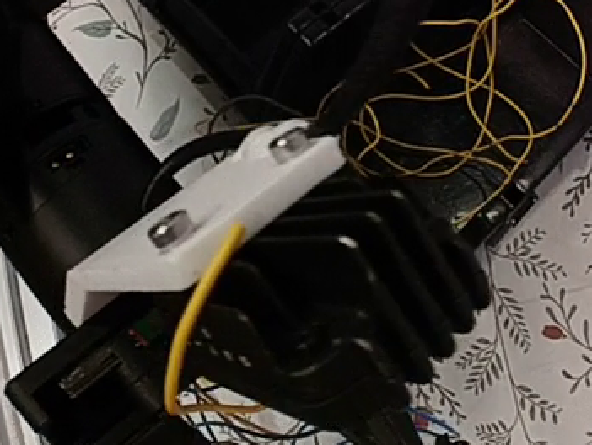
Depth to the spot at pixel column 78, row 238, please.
14.4 centimeters.

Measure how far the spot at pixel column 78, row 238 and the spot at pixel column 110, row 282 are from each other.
5.9 centimeters.

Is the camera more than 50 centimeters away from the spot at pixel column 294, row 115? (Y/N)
N.

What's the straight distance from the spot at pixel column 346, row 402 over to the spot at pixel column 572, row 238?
25.2 centimeters.

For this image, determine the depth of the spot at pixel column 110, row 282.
9.2 centimeters.

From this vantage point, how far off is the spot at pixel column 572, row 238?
28.0 centimeters.

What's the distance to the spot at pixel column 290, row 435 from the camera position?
28.1 centimeters.

